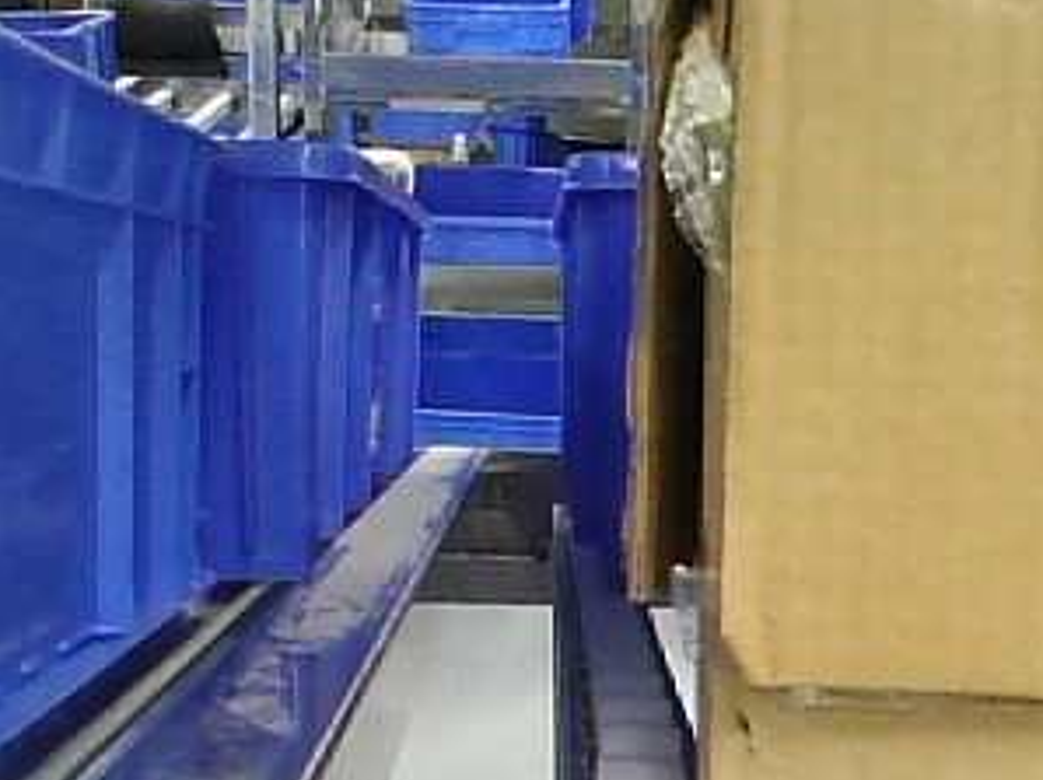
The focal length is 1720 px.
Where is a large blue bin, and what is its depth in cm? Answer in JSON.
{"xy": [316, 250], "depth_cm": 66.3}
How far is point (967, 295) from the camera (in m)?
0.336
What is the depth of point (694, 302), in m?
0.371
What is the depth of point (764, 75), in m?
0.336
